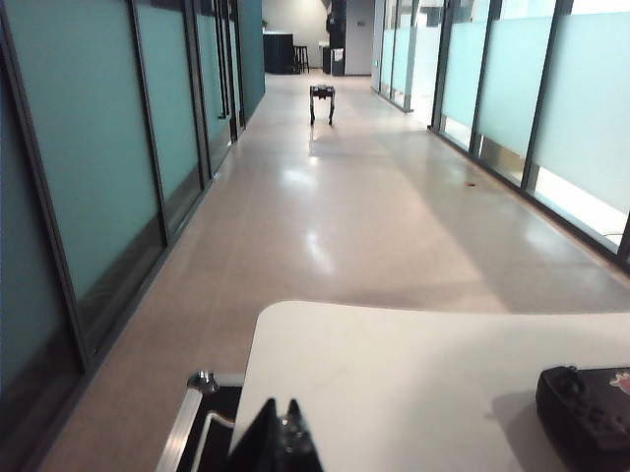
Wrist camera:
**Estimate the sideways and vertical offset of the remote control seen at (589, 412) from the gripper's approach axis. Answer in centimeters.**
24.1 centimeters to the right / 24.7 centimeters down

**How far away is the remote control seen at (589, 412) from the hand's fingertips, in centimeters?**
40.3 centimeters

